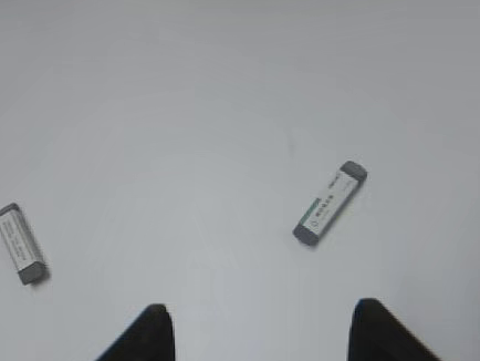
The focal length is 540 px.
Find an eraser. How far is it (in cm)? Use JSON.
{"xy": [350, 176], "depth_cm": 34.9}
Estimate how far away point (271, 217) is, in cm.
35.9
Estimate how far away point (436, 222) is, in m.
0.343
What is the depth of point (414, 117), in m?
0.364
